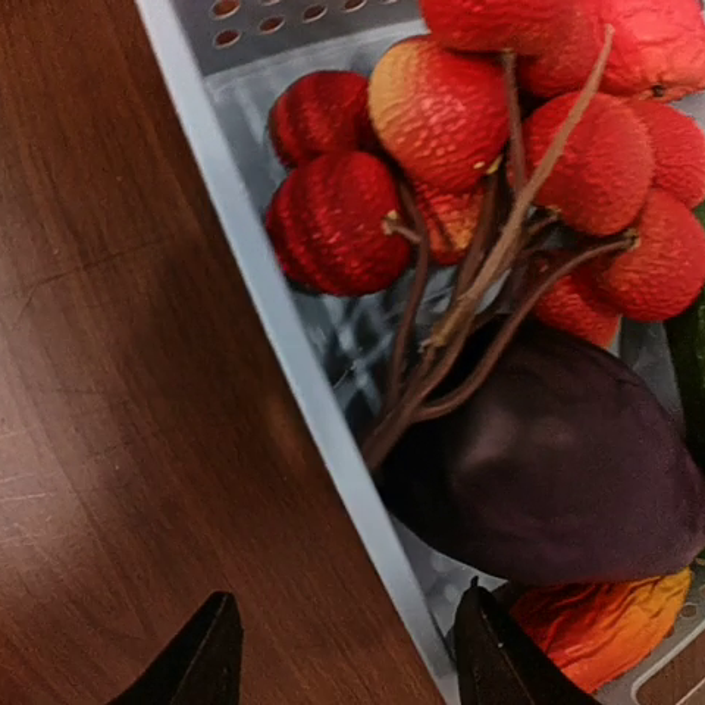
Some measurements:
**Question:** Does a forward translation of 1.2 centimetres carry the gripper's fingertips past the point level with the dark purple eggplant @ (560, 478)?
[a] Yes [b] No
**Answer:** [b]

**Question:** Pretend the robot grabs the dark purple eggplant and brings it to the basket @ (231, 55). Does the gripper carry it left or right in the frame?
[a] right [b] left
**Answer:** [b]

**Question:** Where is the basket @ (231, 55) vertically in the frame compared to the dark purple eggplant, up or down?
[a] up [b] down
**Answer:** [a]

